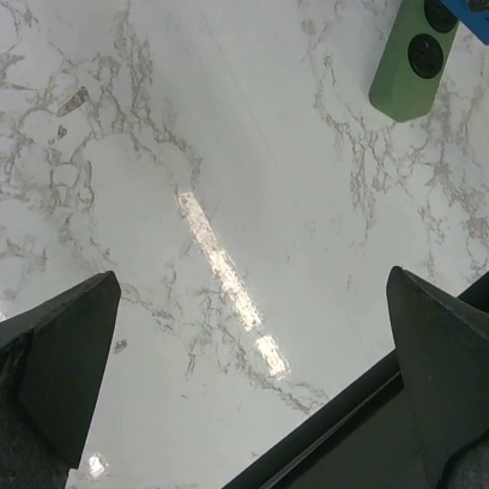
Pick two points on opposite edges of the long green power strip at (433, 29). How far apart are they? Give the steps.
True size ≈ 5.1 cm
Edge pixels: (397, 17), (453, 37)
Apparent size = √((453 - 397)² + (37 - 17)²) = 59 px
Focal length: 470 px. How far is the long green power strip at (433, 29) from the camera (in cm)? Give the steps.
Distance from the camera = focal length × true size / apparent size = 470 × 5.1 / 59 = 40.6 cm
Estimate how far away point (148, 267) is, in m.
0.332
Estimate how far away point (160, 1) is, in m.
0.331
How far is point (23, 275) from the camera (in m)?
0.300
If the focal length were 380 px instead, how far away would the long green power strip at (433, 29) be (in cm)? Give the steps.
Distance from the camera = focal length × true size / apparent size = 380 × 5.1 / 59 = 32.8 cm
